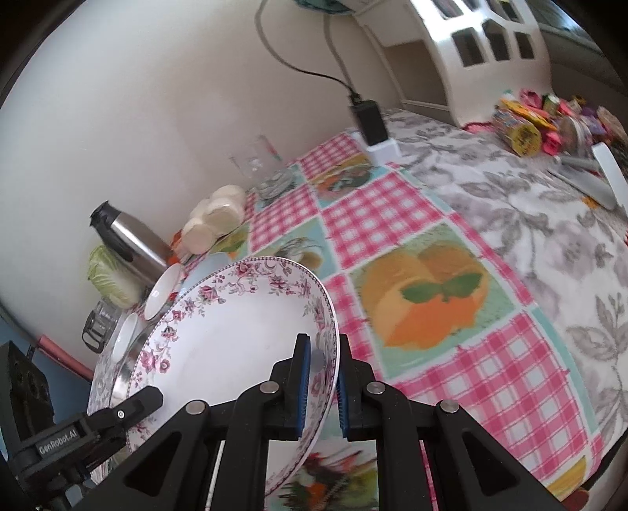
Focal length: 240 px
[request] In terms of depth, which comes first from the camera: the spot at (x=411, y=470) or the checked tablecloth at (x=377, y=220)?
[reply] spot at (x=411, y=470)
[request] What is the distance between the camera and the spot at (x=328, y=218) in m? No need to be exact. Digits only.
[reply] 0.31
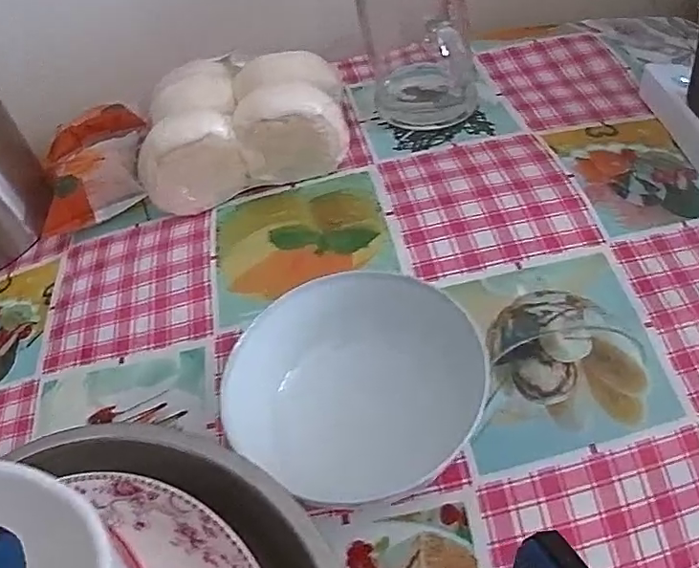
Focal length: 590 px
[request] In terms of depth, which comes first from the camera: the spot at (x=415, y=319) or the spot at (x=586, y=139)?
[reply] spot at (x=415, y=319)
[request] What is the distance between the camera and the separate white bowl at (x=355, y=388) in m? No need to be exact. Digits only.
[reply] 0.27
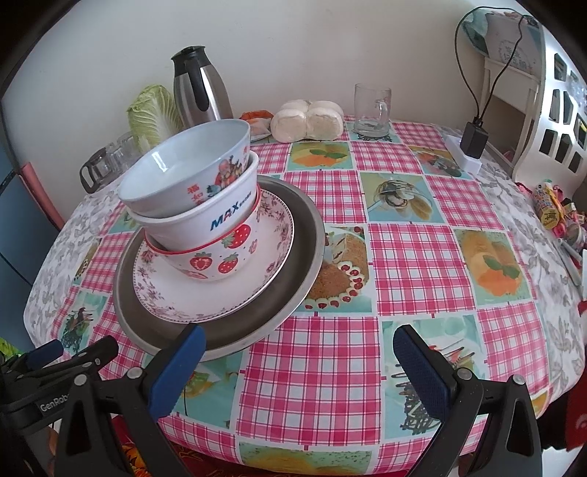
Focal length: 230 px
[request] In terms of depth, which comes first from the camera: the white MAX bowl at (x=206, y=220) or the floral plate at (x=183, y=294)?
[reply] white MAX bowl
[request] What is the distance between the camera and the strawberry bowl at (x=220, y=262) in m? No need to be exact. Digits only.
[reply] 0.17
